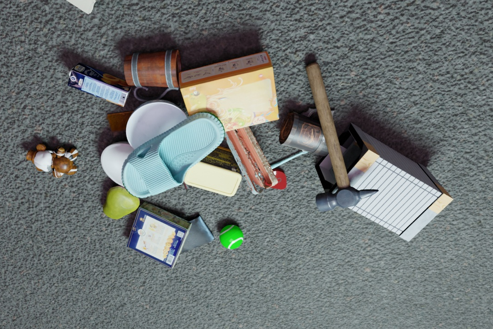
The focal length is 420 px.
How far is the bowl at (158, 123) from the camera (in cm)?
96.5
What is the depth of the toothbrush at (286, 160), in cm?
106.0
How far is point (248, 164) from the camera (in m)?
0.959
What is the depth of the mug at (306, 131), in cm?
98.5
